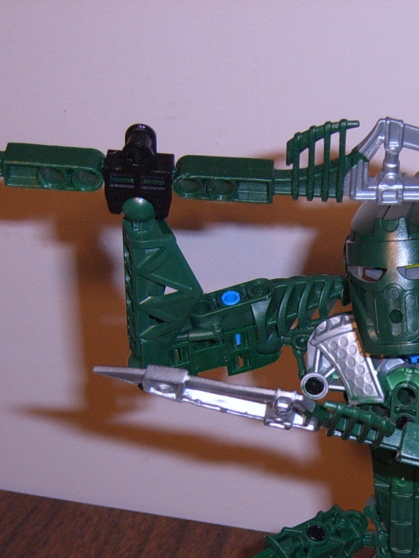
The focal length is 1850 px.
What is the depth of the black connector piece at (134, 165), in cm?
44.6
